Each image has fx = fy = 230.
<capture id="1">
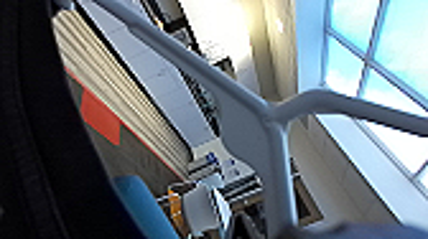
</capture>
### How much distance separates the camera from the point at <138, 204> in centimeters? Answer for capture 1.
about 121 cm

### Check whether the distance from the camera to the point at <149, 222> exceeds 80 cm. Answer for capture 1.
yes

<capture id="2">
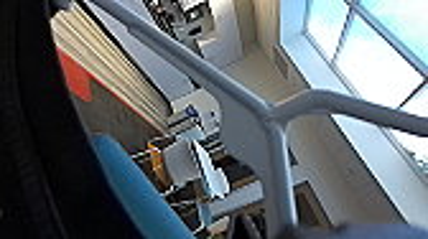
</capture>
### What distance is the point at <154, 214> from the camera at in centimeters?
about 126 cm

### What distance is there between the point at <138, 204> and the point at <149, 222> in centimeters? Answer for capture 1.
about 11 cm

